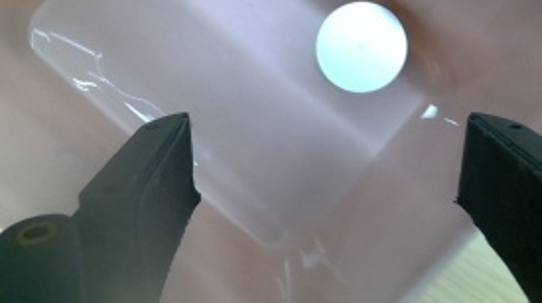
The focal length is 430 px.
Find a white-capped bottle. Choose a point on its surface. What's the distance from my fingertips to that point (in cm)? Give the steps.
Where the fingertips would meet: at (322, 140), depth: about 11.2 cm
White-capped bottle: at (361, 48), depth: about 18.8 cm
Forward = object depth - fingertip depth = 18.8 - 11.2 = 7.6 cm
Right of the fingertips: about 2.3 cm
Down from the fingertips: about -3.6 cm
Distance = sqrt(forward^2 + right^2 + down^2) = sqrt(7.6^2 + 2.3^2 + (-3.6)^2) = 8.7 cm
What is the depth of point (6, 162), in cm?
15.4
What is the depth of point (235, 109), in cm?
24.8
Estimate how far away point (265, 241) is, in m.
0.253
